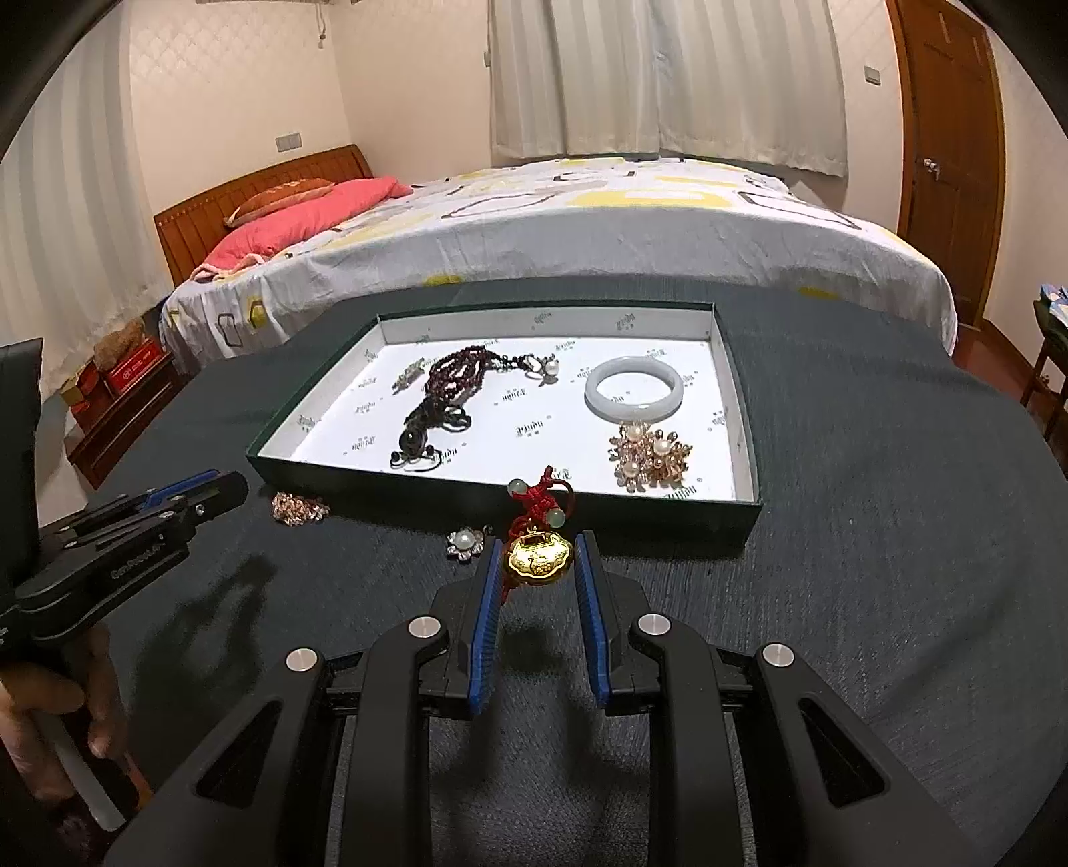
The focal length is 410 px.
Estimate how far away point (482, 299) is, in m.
0.512
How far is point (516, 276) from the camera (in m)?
0.573
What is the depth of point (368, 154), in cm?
172.5
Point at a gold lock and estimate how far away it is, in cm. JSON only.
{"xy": [539, 555], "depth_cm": 12.0}
